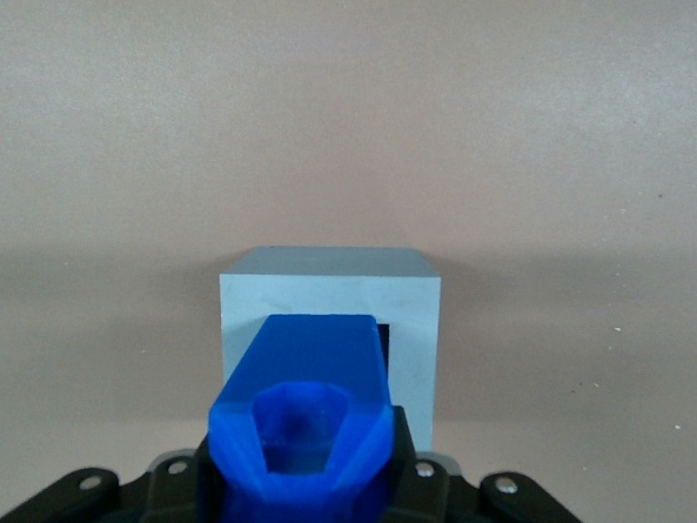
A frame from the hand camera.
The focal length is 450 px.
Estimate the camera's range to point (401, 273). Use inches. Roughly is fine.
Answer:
It's about 8 inches away.
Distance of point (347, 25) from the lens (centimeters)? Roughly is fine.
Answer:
It's 24 centimeters away.
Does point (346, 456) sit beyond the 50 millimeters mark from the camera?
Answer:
yes
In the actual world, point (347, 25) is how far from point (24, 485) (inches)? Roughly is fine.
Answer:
About 14 inches, straight-line.
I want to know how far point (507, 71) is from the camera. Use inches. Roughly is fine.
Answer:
Estimated at 10 inches.
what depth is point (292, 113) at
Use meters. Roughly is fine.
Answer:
The depth is 0.25 meters.
